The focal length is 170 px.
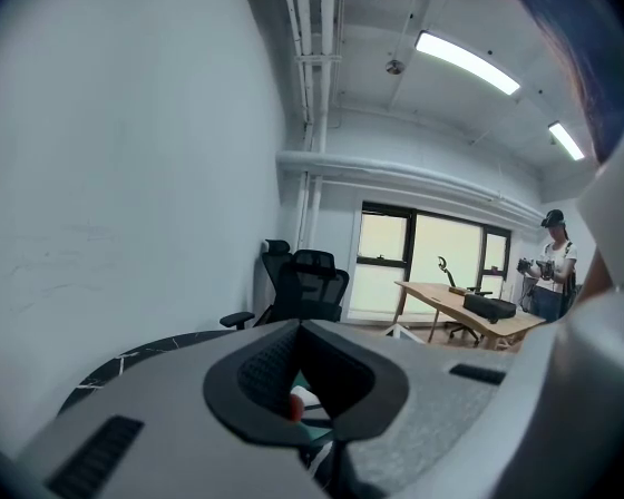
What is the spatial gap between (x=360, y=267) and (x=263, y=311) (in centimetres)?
160.3

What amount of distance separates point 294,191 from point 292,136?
0.820 m

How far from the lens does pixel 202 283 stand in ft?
2.761

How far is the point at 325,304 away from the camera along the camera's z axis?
3.840ft

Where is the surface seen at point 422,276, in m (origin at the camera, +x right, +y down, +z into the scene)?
(1.938, 0.490, 2.666)

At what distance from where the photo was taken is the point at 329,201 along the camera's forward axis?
92.45 inches

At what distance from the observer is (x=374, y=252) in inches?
103.99

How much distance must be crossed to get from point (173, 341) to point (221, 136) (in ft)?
3.309

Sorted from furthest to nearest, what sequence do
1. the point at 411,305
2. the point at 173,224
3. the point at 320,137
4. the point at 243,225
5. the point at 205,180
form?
the point at 411,305
the point at 320,137
the point at 243,225
the point at 205,180
the point at 173,224

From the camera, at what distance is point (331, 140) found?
2.084 metres

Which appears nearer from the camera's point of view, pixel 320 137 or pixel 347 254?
pixel 320 137

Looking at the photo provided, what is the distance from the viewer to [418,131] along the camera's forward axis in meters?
2.120

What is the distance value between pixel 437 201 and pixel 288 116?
272.3 cm

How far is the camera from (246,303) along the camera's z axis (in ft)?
5.254

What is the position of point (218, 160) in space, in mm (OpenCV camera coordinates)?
(-521, -500, 792)

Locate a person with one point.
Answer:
[555,264]

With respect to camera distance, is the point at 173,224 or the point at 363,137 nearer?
the point at 173,224

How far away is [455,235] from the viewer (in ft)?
8.651
